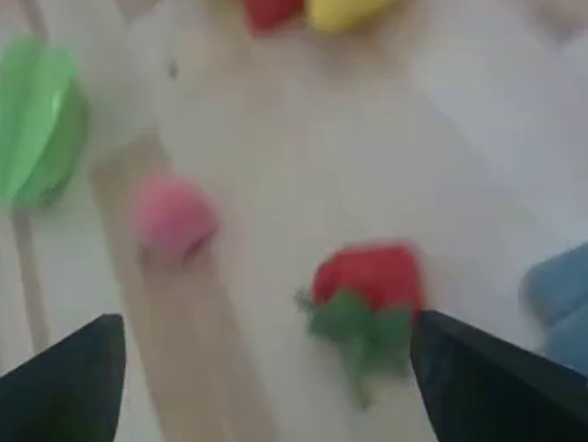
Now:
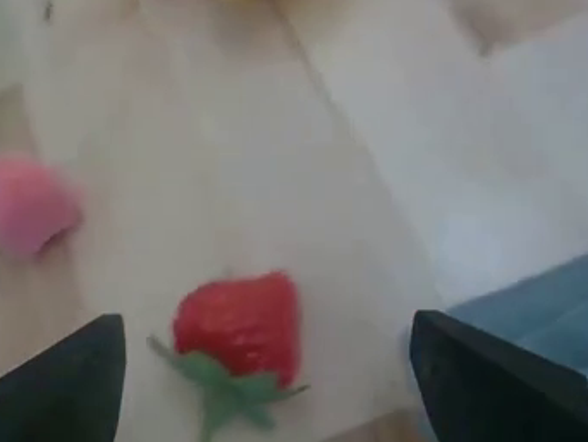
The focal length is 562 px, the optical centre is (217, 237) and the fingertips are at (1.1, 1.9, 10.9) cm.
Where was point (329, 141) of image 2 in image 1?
[431, 136]
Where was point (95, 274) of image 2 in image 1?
[234, 268]
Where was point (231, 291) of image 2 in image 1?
[360, 257]
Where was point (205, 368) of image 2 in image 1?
[346, 318]
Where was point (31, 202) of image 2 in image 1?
[182, 208]
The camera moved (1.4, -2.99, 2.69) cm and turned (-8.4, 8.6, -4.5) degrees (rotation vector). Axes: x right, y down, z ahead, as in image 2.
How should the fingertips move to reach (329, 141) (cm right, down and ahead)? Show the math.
Same point in image 1: (431, 136)
Lens distortion: small
Without the rotation = (431, 136) rotated by (8.4, -8.6, 4.5) degrees = (355, 69)
Shift in y = 69 − 141 = -72 px
Pixels from centre = 69 − 237 = -168 px
Depth = (focal length × move down − pixels from centre × move ahead) / shift = (562 × (-2.99) − (-168) × 2.69) / (-72) = (-1680.38 − (-451.92)) / (-72) = -1228.46 / (-72) = 17.1 cm
Right of the camera = (x − centre x) × depth / focal length = (329 − 217) × 17.1 / 562 = 3.4 cm
Down from the camera = (y − centre y) × depth / focal length = (141 − 237) × 17.1 / 562 = -2.9 cm
Offset = (right, down, depth) − fingertips = (3.4, -2.9, 17.1) − (1.1, 1.9, 10.9) = (2.3, -4.8, 6.2) cm
Would the fingertips close on that exact spot? no
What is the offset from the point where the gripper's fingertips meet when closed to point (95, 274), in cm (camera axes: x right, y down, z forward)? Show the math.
Same point in image 1: (234, 268)
Lens distortion: small
Without the rotation = (234, 268) rotated by (8.4, -8.6, 4.5) degrees = (150, 183)
Shift in y = 183 − 274 = -91 px
Pixels from centre = 183 − 237 = -54 px
Depth = (focal length × move down − pixels from centre × move ahead) / shift = (562 × (-2.99) − (-54) × 2.69) / (-91) = (-1680.38 − (-145.26)) / (-91) = -1535.12 / (-91) = 16.9 cm
Right of the camera = (x − centre x) × depth / focal length = (95 − 217) × 16.9 / 562 = -3.7 cm
Down from the camera = (y − centre y) × depth / focal length = (274 − 237) × 16.9 / 562 = 1.1 cm
Offset = (right, down, depth) − fingertips = (-3.7, 1.1, 16.9) − (1.1, 1.9, 10.9) = (-4.8, -0.8, 6.0) cm
Would the fingertips close on that exact spot? no
